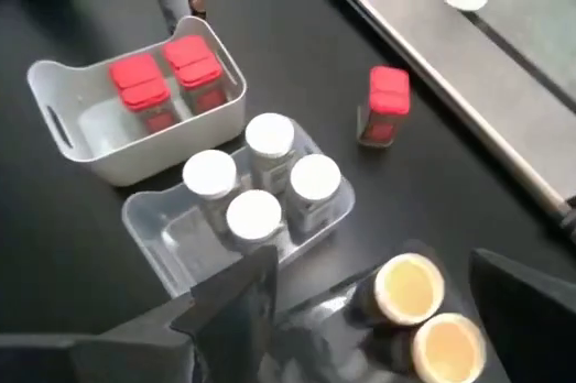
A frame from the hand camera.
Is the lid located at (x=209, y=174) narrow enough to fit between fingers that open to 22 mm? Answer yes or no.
No.
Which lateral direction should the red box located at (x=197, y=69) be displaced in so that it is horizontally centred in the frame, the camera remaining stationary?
Right.
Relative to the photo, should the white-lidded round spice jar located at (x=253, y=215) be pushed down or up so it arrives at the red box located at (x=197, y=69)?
Up.
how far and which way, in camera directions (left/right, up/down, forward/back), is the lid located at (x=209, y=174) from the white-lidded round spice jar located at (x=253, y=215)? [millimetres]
Left 43 mm, up 38 mm, forward 7 mm.
